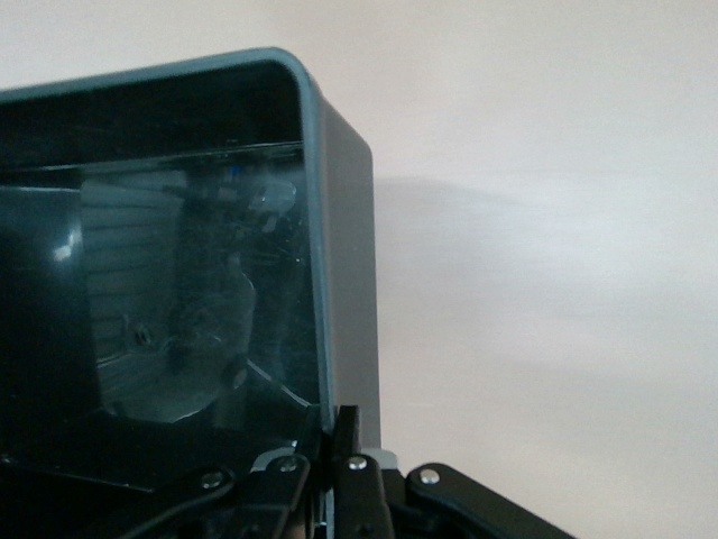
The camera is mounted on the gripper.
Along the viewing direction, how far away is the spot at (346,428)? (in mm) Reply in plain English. Looks like 141 millimetres.
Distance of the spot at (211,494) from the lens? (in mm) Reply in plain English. Close to 104 millimetres.
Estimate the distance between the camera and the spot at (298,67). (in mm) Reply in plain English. 114 millimetres, roughly.
